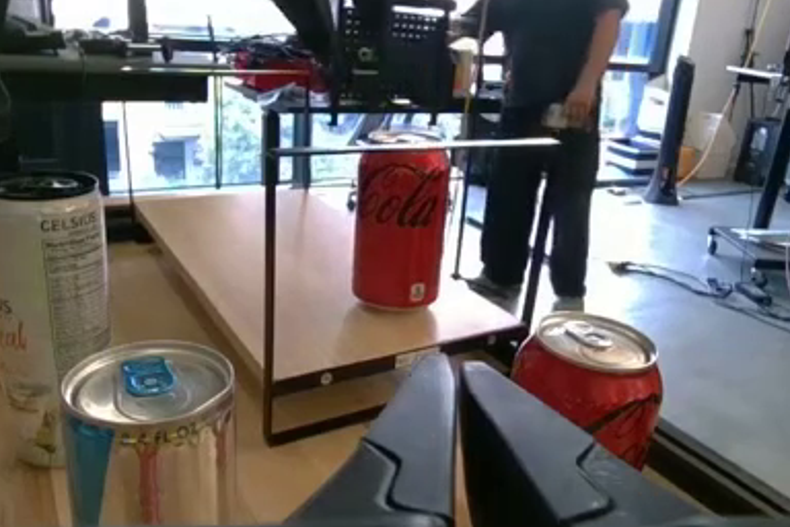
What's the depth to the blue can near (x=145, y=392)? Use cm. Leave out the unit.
20.6
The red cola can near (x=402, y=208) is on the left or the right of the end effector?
left
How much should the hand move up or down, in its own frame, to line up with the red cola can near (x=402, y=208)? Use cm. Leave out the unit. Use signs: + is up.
-6.6
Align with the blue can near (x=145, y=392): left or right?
left
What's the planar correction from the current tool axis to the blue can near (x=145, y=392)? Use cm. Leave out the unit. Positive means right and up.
-9.2, -5.2
